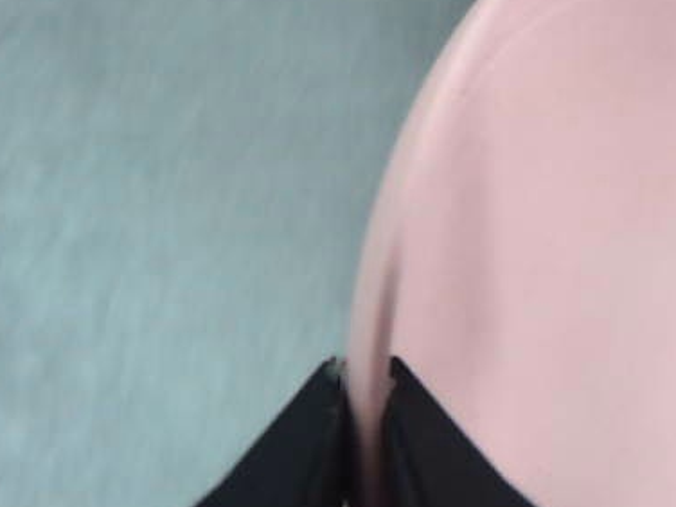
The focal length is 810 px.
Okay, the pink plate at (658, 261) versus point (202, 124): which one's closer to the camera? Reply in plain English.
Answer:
Of the pink plate at (658, 261) and point (202, 124), nearest the camera position is the pink plate at (658, 261).
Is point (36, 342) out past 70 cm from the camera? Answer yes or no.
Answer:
No
